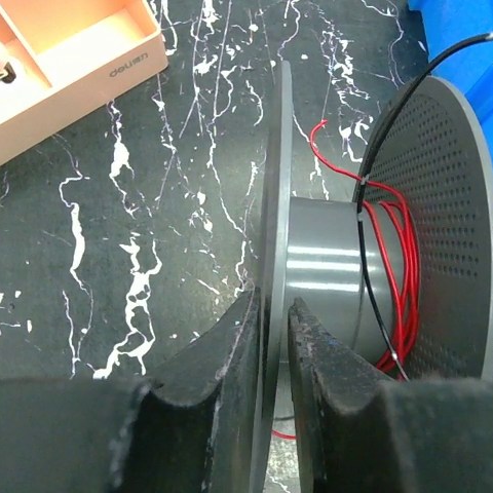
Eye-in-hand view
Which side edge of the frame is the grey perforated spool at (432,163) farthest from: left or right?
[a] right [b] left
b
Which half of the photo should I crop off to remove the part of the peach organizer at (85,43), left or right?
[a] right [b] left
b
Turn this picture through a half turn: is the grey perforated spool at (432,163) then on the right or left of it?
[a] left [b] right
a
